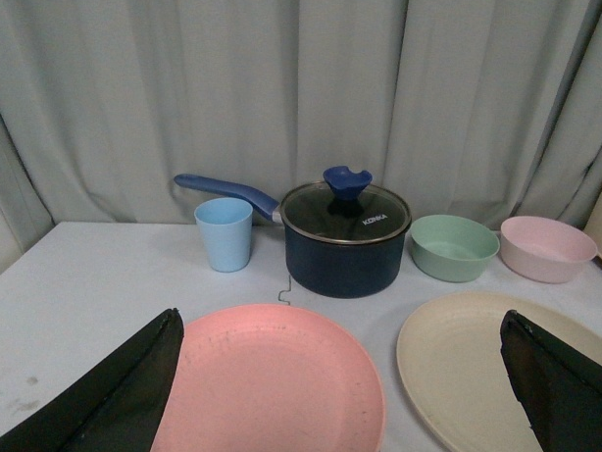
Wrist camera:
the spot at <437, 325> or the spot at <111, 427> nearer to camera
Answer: The spot at <111, 427>
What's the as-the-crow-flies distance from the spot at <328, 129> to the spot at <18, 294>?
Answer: About 18.4 inches
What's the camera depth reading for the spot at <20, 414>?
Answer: About 14.1 inches
